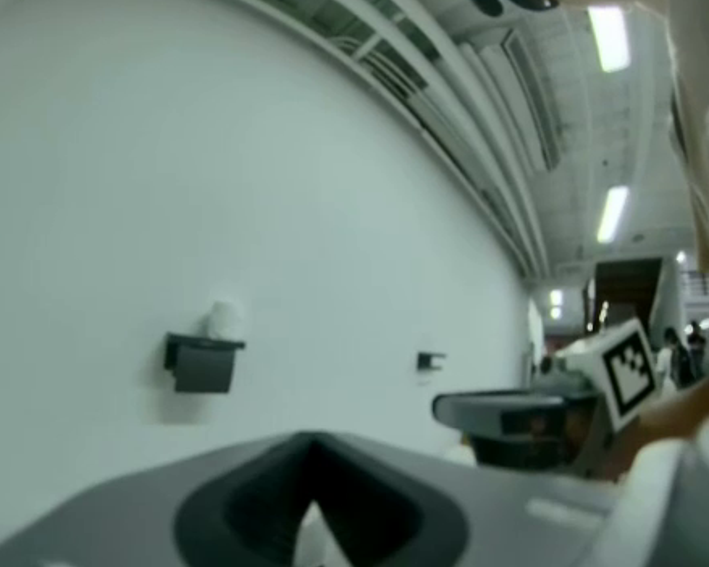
Estimate the distance from the camera to the surface at <276, 214>.
1: 46 cm
2: 72 cm
Answer:
2: 72 cm
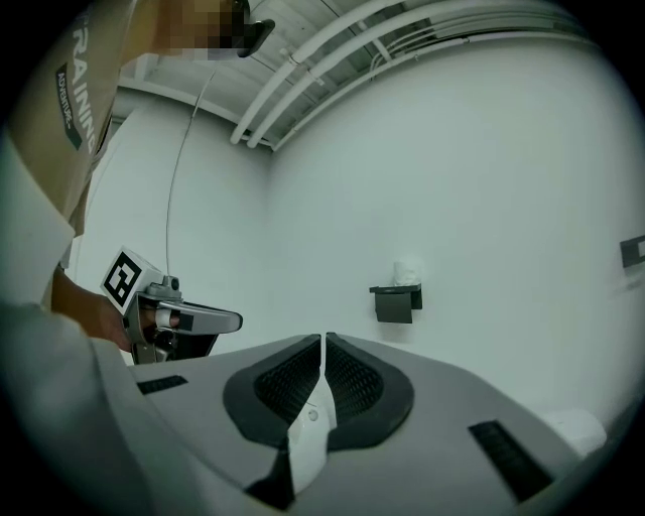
Estimate the distance from the camera to the surface at <365, 248>.
1: 136 cm
2: 67 cm
Answer:
2: 67 cm
